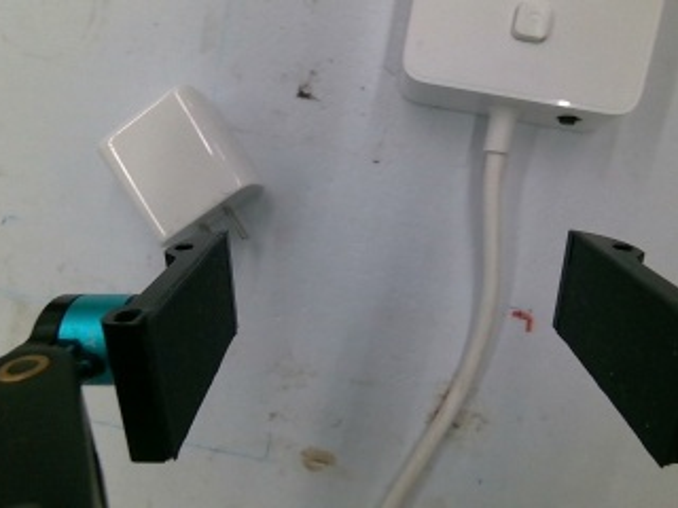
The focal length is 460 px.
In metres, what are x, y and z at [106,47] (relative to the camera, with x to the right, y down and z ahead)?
(-0.105, -0.093, 0.211)

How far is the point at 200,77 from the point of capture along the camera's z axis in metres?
0.206

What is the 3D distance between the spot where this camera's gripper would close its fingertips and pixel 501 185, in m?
0.093

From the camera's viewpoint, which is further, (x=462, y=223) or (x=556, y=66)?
(x=462, y=223)

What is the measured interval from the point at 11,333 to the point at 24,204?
63 mm

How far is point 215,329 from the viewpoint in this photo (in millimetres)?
96

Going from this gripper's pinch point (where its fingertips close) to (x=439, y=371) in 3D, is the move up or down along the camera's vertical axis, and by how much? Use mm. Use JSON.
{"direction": "down", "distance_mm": 45}

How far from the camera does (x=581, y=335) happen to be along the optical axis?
9.6cm

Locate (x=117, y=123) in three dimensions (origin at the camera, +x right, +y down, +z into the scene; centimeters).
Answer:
(-10.1, -5.9, 21.3)

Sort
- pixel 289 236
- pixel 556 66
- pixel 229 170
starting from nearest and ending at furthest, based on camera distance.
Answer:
1. pixel 556 66
2. pixel 229 170
3. pixel 289 236

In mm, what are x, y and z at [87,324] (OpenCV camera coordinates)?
(-42, 12, 79)

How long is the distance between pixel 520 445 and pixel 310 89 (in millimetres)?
182

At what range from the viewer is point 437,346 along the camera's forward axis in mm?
202

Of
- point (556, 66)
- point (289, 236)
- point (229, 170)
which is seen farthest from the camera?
point (289, 236)

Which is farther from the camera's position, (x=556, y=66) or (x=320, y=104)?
(x=320, y=104)

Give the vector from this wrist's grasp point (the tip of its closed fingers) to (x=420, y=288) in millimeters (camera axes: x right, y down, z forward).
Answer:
(22, 8, 88)

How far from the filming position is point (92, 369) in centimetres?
7.7

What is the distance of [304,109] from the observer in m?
0.202

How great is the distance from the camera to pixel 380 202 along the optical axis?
20.1 cm

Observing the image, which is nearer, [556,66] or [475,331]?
[556,66]

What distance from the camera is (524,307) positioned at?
19.6 centimetres

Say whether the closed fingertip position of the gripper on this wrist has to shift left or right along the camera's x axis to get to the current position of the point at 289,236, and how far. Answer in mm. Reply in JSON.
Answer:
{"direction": "left", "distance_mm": 36}

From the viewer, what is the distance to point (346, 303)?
0.675 feet

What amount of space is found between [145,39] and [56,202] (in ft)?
0.283

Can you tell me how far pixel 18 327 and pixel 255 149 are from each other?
0.477 feet

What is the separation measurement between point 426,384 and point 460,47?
0.455ft

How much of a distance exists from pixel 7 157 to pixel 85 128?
1.66 inches
